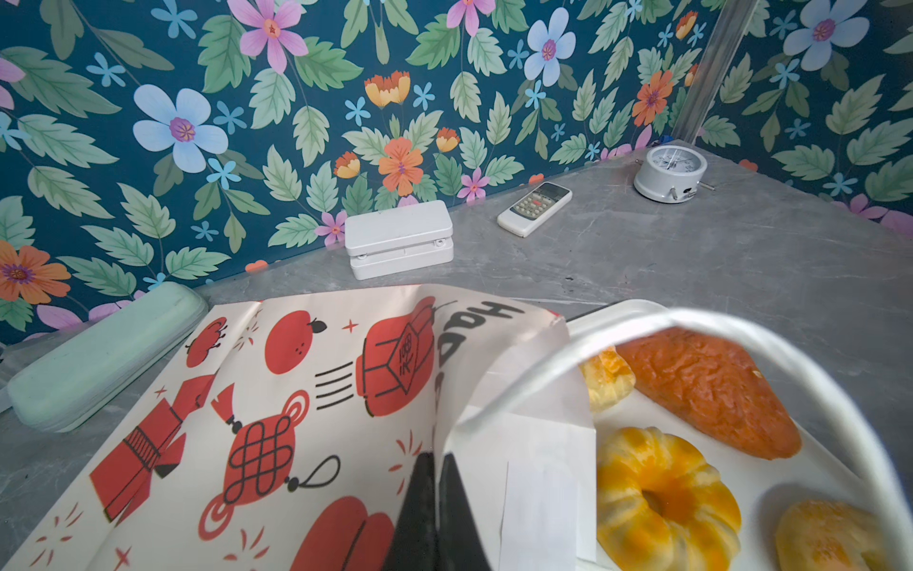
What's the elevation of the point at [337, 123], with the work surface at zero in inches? ~5.8 inches
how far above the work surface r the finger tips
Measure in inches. ~7.5 inches
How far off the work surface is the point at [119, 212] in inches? ~4.3 inches
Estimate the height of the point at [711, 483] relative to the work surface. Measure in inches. ~1.8 inches
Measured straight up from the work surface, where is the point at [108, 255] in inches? ~2.5 inches
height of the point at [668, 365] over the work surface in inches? ~1.7 inches
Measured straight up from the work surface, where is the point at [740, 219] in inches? ~0.0 inches
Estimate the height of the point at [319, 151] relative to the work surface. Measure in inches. ~4.7 inches
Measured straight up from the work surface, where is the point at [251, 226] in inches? ~1.9 inches
